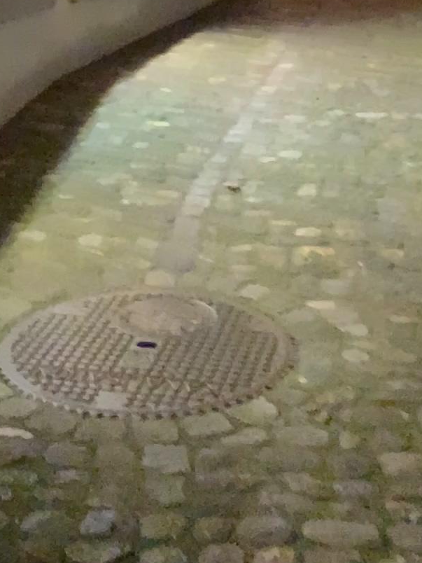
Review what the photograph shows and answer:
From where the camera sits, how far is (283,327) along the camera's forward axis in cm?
282

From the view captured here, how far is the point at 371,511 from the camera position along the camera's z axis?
6.80 feet

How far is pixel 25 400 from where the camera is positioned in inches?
96.4

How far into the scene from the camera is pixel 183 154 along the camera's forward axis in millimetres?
4160

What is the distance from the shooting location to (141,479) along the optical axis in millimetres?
2159

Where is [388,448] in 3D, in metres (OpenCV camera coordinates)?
(0.35, 0.33, 2.28)

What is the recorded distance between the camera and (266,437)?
2317 millimetres

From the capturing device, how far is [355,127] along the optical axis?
448 centimetres

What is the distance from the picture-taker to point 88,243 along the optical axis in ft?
10.9

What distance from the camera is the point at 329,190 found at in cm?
377
